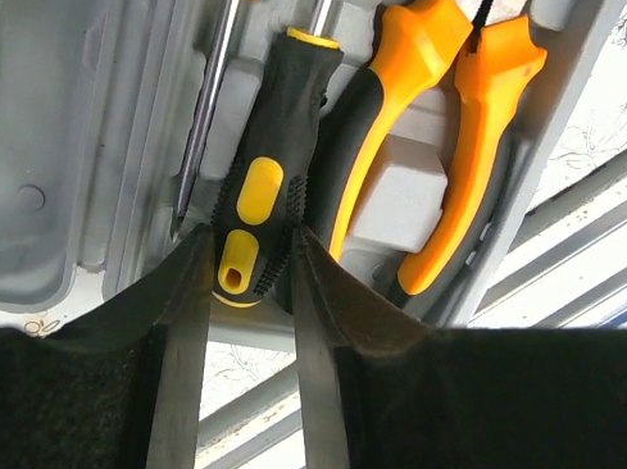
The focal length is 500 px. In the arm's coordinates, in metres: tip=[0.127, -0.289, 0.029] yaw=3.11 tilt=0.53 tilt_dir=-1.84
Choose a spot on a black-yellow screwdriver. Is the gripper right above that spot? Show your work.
Black-yellow screwdriver: at (258, 213)
Spot straight below the gripper: (250, 233)
Error right in the picture ≈ 0.001 m
Error up in the picture ≈ 0.011 m
Picture right, in the arm's axes = (cos(yaw), sin(yaw)) = (cos(3.11), sin(3.11)) = (-1.000, 0.032)
Picture up, in the arm's axes = (-sin(yaw), cos(yaw)) = (-0.032, -1.000)
Move = error right × picture right + error up × picture up = 0.001 × (-1.000, 0.032) + 0.011 × (-0.032, -1.000) = (-0.001, -0.011) m
New position = tip + move = (0.127, -0.289) + (-0.001, -0.011) = (0.126, -0.300) m
Distance to move = √((-0.001)² + (-0.011)²) = 0.011 m
Lined up (within 0.02 m)? 0.011 < 0.02, so yes
